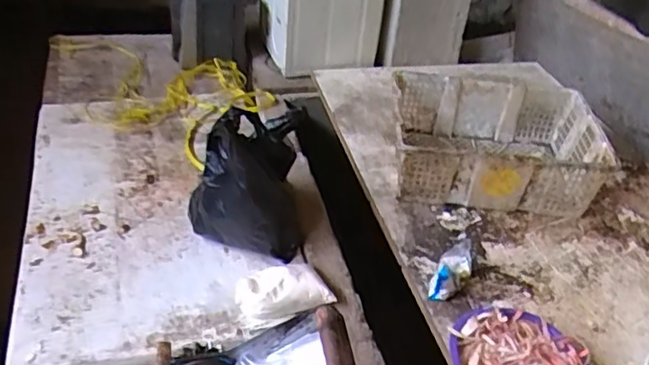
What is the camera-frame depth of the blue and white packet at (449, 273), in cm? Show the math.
Opposite edges: (467, 238), (439, 300)
Physical size across the view ≈ 13.4 cm
Apparent size = √((467 − 439)² + (300 − 238)²) = 68 px
Focal length ≈ 620 px
Distance = focal length × physical size ÷ apparent size = 620 × 13.4 ÷ 68 = 122.2 cm
